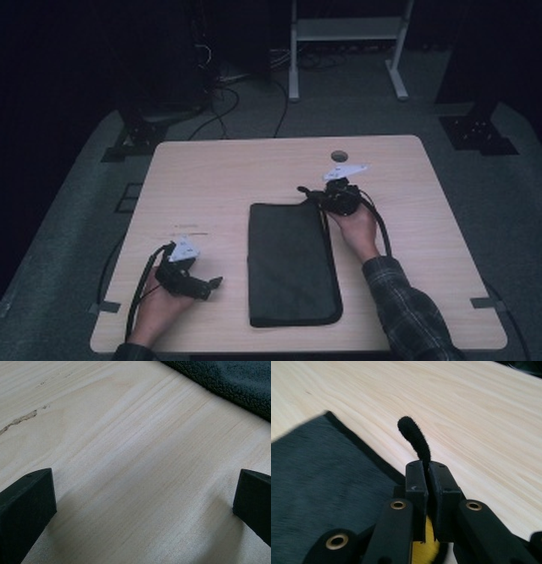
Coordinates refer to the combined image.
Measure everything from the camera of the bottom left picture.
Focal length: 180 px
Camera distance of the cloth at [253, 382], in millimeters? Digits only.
135
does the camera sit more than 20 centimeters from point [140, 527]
No
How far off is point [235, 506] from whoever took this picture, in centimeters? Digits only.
9.8
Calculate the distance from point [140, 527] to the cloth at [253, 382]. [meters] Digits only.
0.129
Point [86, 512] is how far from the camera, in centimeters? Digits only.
9.6
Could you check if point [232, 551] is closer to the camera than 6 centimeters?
No
